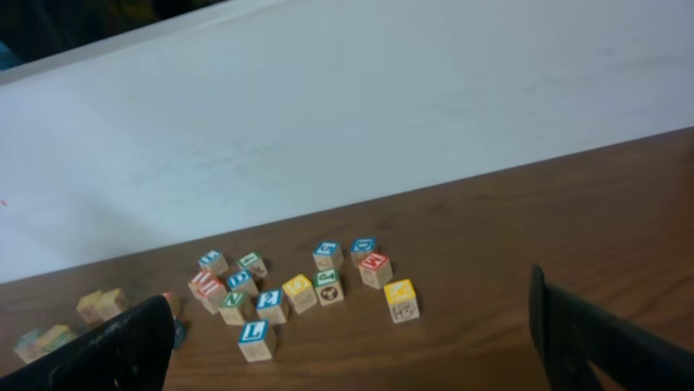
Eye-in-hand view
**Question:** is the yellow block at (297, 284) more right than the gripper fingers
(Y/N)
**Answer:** N

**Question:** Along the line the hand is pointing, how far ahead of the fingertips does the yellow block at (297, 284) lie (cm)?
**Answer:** 28.6 cm ahead.

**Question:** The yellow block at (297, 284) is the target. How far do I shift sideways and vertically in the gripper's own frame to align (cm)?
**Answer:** In gripper coordinates, pointing the fingers straight at the yellow block at (297, 284) calls for a shift of 6.0 cm left and 21.7 cm down.

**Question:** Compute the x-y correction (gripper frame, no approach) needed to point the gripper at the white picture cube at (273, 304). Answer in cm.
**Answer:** The in-plane displacement from the gripper axis to the white picture cube at (273, 304) amounts to 8.5 cm left and 22.4 cm down.

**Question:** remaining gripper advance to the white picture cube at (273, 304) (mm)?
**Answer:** The white picture cube at (273, 304) is 255 mm ahead.

